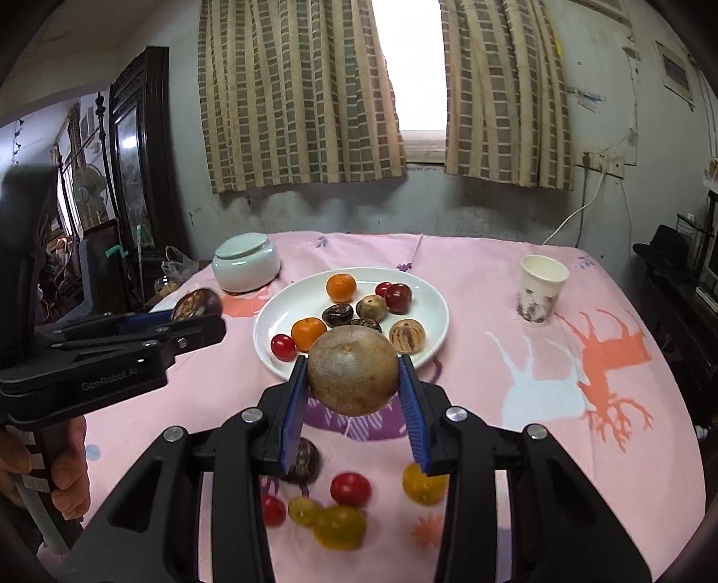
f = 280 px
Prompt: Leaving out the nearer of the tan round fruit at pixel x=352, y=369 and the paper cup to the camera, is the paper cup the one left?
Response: yes

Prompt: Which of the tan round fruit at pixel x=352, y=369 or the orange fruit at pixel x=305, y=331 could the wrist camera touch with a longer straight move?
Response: the orange fruit

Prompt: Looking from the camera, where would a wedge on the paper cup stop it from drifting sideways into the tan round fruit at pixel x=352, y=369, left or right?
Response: left

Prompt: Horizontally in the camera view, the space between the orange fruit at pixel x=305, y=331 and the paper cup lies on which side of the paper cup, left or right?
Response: left

